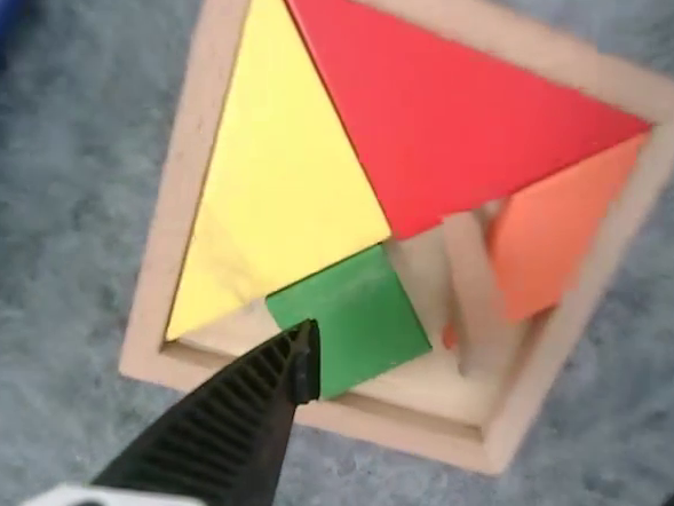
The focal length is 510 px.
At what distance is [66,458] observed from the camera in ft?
0.54

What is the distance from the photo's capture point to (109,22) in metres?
0.13

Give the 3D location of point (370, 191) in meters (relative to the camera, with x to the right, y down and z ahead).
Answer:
(0.008, -0.016, 0.132)

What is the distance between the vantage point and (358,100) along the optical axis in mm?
124

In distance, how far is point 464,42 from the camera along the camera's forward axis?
120mm

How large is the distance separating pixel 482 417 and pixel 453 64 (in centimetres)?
10.8

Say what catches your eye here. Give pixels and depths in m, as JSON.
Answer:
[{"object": "red triangle", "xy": [457, 117], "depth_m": 0.126}, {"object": "yellow triangle", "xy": [275, 197], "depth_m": 0.132}, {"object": "green square", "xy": [359, 313], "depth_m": 0.143}]

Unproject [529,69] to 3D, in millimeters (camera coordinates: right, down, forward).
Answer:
(46, -44, 122)

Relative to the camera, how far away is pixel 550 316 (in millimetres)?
146

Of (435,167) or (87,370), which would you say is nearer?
(435,167)

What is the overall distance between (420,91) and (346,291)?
0.181 feet

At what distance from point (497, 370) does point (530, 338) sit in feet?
0.05

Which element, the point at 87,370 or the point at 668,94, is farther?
the point at 87,370

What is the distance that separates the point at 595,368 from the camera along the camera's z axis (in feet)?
0.53

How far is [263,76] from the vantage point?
0.12 meters

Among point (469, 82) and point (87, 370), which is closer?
point (469, 82)

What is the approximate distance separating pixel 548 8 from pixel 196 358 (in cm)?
13.3

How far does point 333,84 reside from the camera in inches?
4.85
